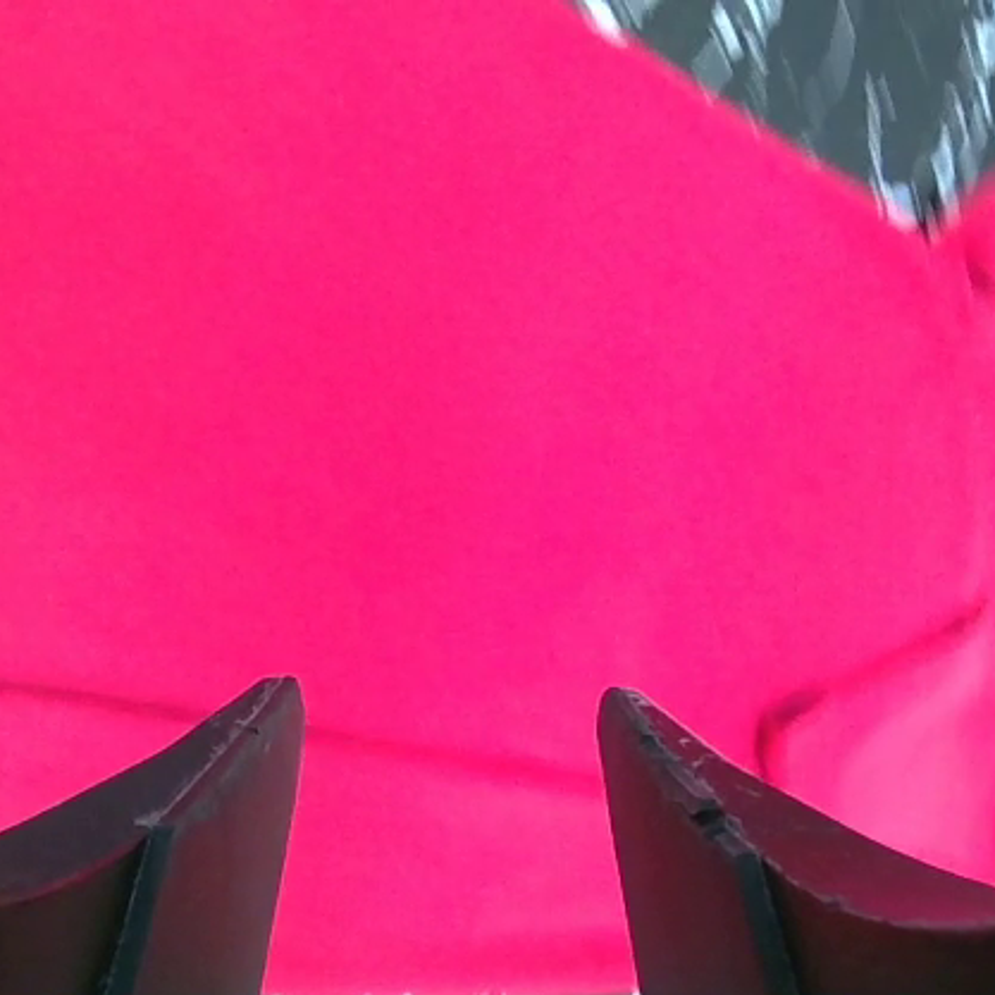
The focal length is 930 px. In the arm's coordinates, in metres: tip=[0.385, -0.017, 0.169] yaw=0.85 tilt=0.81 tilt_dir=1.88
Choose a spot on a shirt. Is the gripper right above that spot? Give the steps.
Shirt: pixel (411, 406)
Going straight down, the gripper lands at: (209, 555)
Error right in the picture: about 0.067 m
Error up in the picture: about 0.045 m
Picture right, in the arm's axes = (cos(yaw), sin(yaw)) = (cos(0.85), sin(0.85)) = (0.660, 0.751)
Picture up, in the arm's axes = (-sin(yaw), cos(yaw)) = (-0.751, 0.660)
Move = error right * picture right + error up * picture up = 0.067 * (0.660, 0.751) + 0.045 * (-0.751, 0.660) = (0.010, 0.080) m
Target = tip + move = (0.385, -0.017) + (0.010, 0.080) = (0.395, 0.063) m
Length of the move = sqrt(0.010^2 + 0.080^2) = 0.081 m
Lined up (within 0.02 m)? 0.081 >= 0.02, so no
